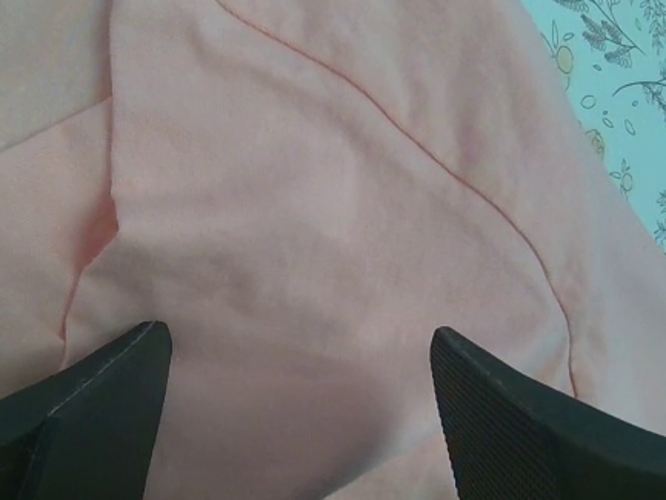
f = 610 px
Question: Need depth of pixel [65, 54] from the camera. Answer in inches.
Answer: approx. 5.4 inches

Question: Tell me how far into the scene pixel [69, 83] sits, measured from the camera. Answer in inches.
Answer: approx. 5.4 inches

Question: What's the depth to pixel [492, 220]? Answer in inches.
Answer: approx. 7.3 inches

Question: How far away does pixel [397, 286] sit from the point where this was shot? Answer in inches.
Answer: approx. 7.0 inches

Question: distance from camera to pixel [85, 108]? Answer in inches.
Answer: approx. 5.5 inches

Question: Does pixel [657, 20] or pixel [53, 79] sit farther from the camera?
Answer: pixel [657, 20]

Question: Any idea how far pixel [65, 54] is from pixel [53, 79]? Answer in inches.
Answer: approx. 0.3 inches

